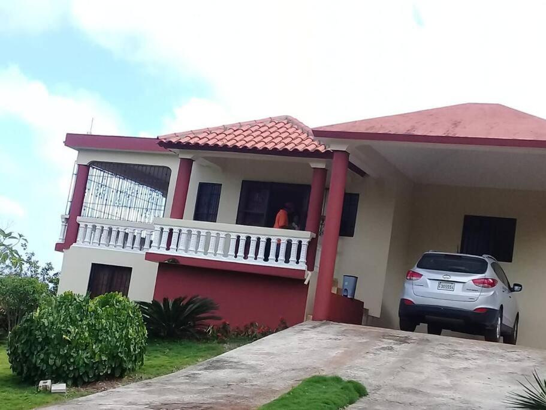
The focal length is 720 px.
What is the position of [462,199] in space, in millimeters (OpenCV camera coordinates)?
(4402, -125, 16750)

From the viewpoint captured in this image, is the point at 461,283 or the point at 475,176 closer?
the point at 461,283

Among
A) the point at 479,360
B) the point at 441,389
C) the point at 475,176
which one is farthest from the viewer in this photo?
the point at 475,176

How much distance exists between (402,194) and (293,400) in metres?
10.1

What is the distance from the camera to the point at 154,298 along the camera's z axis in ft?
47.3

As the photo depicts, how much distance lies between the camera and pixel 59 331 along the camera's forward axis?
885 cm

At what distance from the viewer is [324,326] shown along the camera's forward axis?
493 inches

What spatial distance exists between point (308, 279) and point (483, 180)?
16.4 ft

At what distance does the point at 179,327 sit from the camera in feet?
41.2

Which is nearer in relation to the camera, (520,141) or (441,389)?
(441,389)

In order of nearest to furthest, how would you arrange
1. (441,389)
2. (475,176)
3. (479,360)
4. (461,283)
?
(441,389) < (479,360) < (461,283) < (475,176)

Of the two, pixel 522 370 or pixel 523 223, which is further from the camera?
pixel 523 223

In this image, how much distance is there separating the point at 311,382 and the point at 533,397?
2400 mm

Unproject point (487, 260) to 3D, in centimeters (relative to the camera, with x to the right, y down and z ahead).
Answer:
(376, 97, 1262)

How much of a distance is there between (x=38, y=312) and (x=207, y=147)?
23.9 ft

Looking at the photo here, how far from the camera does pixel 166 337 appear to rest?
1243cm

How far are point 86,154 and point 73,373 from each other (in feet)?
35.1

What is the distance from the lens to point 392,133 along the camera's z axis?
41.1 ft

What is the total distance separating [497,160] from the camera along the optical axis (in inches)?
549

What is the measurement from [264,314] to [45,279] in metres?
14.0

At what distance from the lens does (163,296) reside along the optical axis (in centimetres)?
1473

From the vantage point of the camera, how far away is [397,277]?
1673 centimetres

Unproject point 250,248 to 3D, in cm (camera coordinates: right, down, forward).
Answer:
(-45, 86, 1413)
